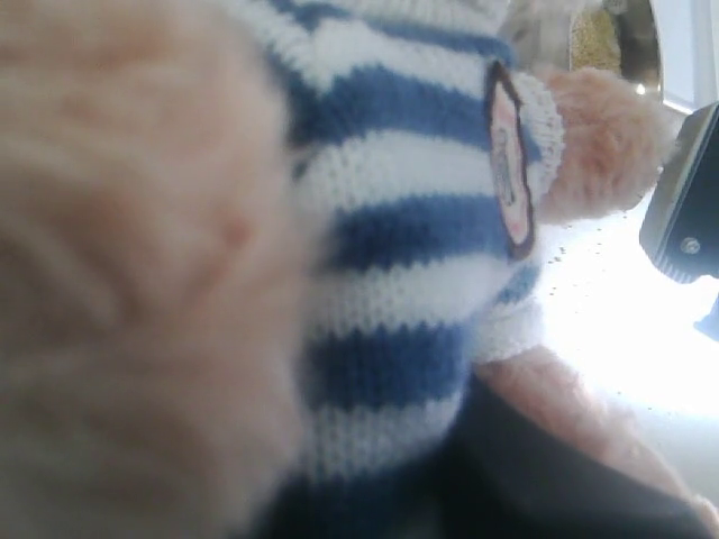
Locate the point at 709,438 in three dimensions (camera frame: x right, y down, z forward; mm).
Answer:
(311, 171, 493)

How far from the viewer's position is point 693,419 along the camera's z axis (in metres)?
0.478

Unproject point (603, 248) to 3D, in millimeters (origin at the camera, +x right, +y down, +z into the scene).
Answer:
(183, 3, 413)

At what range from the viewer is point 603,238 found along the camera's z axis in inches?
16.33

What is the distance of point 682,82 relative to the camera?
538 millimetres

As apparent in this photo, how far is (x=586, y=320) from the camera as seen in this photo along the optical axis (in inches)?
15.39

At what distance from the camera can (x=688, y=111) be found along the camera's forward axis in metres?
0.535

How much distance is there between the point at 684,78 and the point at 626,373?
308 millimetres

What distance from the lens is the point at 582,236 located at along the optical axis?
0.397 m

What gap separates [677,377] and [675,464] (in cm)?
6.9

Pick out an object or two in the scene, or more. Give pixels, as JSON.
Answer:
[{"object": "flat crest badge", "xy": [508, 157]}]

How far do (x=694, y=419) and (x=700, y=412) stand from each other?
1.3 cm

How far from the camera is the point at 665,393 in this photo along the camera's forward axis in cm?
45.4

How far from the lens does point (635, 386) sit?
42.5cm
